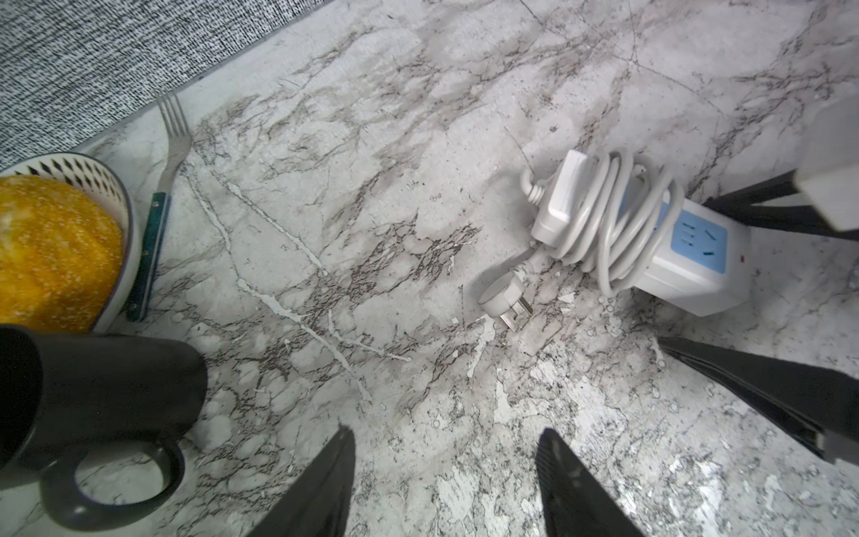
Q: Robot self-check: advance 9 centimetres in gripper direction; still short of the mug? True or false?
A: false
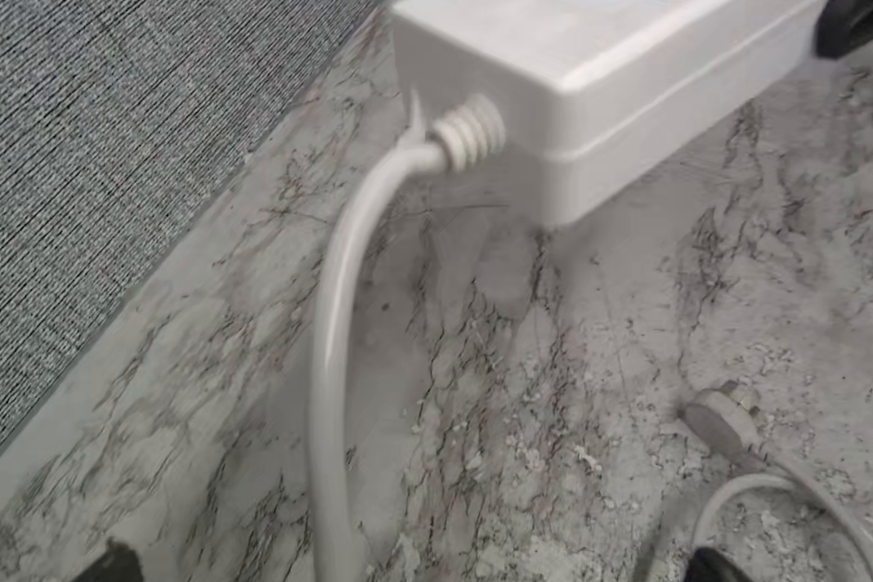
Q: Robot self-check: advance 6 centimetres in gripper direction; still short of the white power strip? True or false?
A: false
